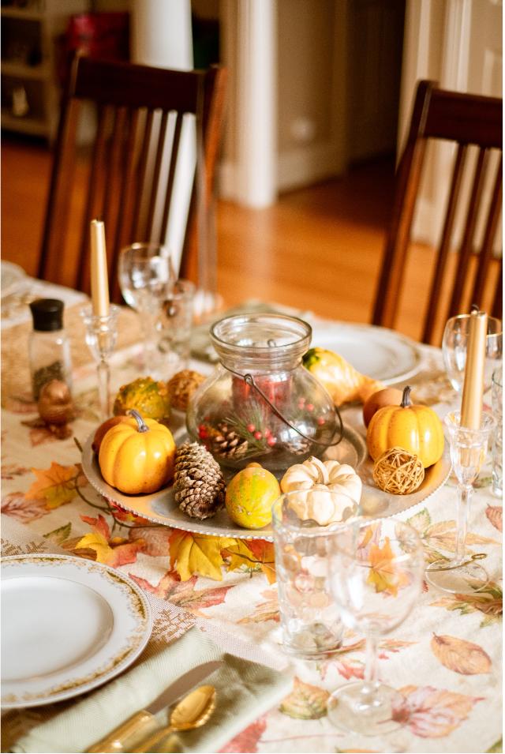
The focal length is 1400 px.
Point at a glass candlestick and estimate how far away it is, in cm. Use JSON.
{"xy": [465, 474], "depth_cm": 136.4}
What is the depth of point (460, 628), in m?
1.306
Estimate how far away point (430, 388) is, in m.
1.803
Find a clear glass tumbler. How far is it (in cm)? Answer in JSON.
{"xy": [305, 579], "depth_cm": 123.3}
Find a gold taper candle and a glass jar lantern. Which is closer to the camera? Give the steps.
Gold taper candle: pixel (474, 369), depth ≈ 131.8 cm
Glass jar lantern: pixel (261, 395), depth ≈ 145.8 cm
Compare the depths: 131.8 < 145.8
Closer to the camera: gold taper candle
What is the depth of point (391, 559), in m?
1.185
